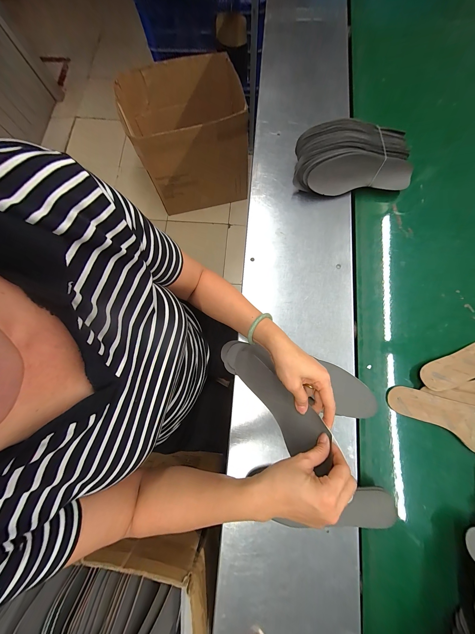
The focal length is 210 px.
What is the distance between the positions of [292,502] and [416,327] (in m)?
0.445

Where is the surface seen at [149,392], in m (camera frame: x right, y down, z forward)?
(-0.115, 0.098, 0.278)

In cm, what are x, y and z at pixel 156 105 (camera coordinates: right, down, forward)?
(-43.1, -111.5, 113.0)

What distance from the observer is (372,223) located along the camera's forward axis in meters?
0.529

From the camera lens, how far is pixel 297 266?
0.492 meters

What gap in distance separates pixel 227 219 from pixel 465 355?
127.7 centimetres

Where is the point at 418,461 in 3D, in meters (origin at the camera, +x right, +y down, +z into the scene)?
(0.356, 0.286, 0.422)

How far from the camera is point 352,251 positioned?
501mm

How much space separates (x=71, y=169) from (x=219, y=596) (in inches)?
25.93

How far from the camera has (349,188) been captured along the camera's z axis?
51.2 cm

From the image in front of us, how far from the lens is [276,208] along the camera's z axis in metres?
0.522

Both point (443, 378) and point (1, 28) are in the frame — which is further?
point (1, 28)

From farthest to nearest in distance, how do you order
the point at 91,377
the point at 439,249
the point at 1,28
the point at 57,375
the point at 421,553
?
the point at 1,28 > the point at 439,249 > the point at 421,553 > the point at 91,377 > the point at 57,375

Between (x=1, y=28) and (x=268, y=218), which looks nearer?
(x=268, y=218)

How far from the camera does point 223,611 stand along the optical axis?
1.216 ft

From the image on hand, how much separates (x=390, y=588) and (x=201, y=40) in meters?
1.957

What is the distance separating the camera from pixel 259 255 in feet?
1.636

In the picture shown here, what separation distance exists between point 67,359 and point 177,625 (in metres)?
0.559

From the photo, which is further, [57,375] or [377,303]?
[377,303]

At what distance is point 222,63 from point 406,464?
65.36 inches

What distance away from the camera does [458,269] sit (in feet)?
1.624

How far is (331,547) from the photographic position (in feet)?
1.239

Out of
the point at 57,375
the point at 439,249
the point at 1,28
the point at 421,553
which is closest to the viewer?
the point at 57,375
